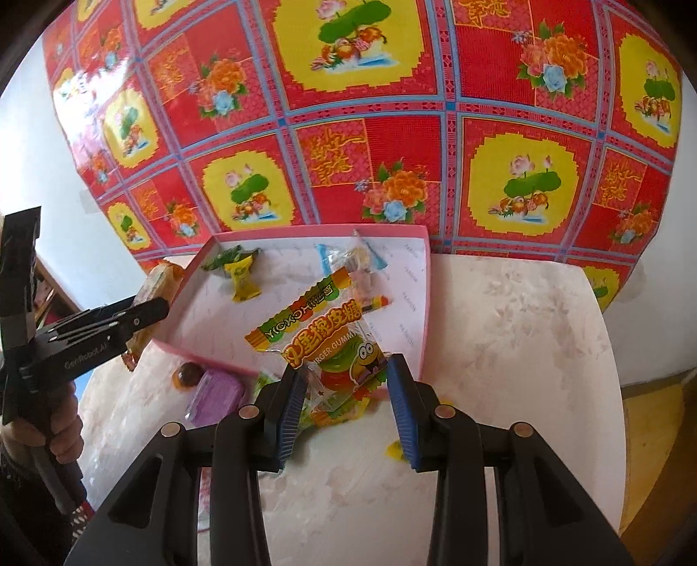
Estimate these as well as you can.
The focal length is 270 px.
Q1. Estimate, in the real 3D scene, the distance from the surface at (213, 239) to the surface at (421, 326). In centimetres, please.
A1. about 28.9 cm

Q2. Estimate, in the real 3D scene, the distance from the surface at (513, 387) to the surface at (440, 108). In centimetres, please.
A2. about 22.4 cm

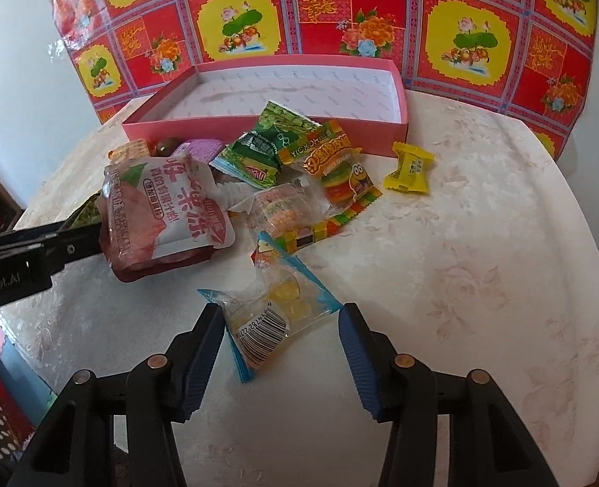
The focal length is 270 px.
Q3. Estimate, in the real 3D scene, the distance from the surface at (137, 75) to the surface at (351, 465). In centimetres, please.
A3. about 53.6 cm

Q4. Estimate, in the real 3D scene, the distance from the surface at (225, 320) to the surface at (358, 417). In centimetres, please.
A4. about 7.6 cm

